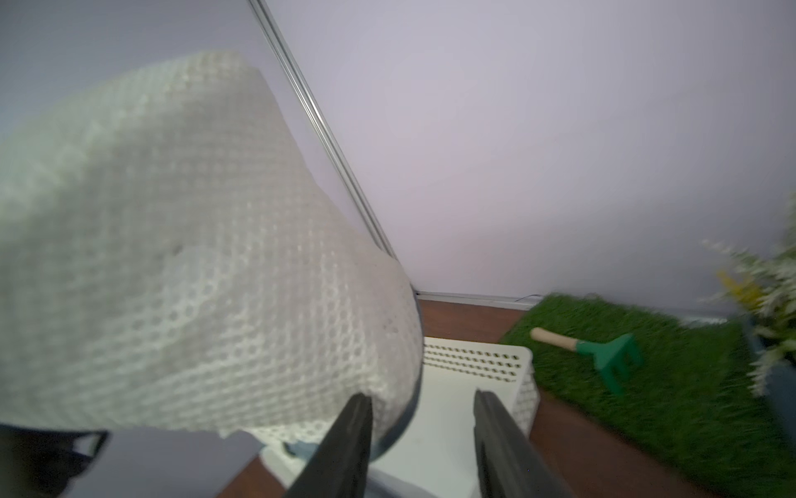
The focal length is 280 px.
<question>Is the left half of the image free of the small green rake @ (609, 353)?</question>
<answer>yes</answer>
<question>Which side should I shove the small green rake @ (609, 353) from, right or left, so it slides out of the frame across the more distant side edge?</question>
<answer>right</answer>
